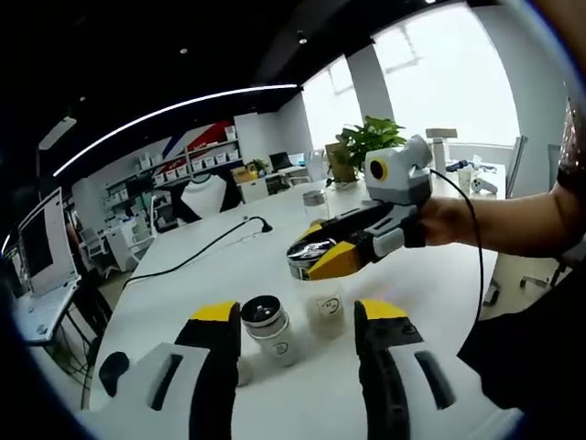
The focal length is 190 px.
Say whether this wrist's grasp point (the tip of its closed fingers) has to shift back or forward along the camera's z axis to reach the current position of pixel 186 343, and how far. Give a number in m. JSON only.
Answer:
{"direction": "back", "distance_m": 0.065}

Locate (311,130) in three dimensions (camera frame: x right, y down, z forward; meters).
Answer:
(0.292, -2.040, 4.144)

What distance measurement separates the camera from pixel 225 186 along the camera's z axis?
1.204 meters

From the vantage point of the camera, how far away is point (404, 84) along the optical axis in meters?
1.812

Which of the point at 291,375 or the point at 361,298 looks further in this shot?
the point at 361,298

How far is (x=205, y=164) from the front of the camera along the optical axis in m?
4.449

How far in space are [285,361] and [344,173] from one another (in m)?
1.071

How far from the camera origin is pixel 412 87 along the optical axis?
5.663 feet

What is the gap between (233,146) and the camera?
4.780 m

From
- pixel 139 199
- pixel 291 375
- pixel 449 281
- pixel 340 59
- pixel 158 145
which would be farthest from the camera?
pixel 158 145

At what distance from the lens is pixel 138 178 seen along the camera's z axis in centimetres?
262.2

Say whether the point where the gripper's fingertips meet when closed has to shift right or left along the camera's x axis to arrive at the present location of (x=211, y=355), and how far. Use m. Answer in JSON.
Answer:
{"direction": "left", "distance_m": 0.032}

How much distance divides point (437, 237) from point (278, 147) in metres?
5.560

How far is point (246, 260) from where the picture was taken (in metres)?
0.462

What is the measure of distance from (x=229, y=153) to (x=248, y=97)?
1.620 metres

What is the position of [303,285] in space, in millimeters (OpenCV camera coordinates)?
(4, 68, 189)

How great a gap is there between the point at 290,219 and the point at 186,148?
4878 mm

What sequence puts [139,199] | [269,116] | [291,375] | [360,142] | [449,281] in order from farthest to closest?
[269,116], [139,199], [360,142], [449,281], [291,375]

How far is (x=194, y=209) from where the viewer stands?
109.5 centimetres

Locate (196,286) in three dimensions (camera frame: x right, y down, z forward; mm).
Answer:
(-237, 157, 380)

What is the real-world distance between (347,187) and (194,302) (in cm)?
91.5

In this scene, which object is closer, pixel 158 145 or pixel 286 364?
pixel 286 364

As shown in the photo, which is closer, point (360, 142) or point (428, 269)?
point (428, 269)

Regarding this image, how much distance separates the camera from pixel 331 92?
121.45 inches

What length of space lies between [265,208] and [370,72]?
270.3cm

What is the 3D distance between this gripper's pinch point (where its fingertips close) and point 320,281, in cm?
6.4

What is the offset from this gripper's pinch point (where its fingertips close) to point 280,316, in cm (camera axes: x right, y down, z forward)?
(-1.5, 4.3, 4.2)
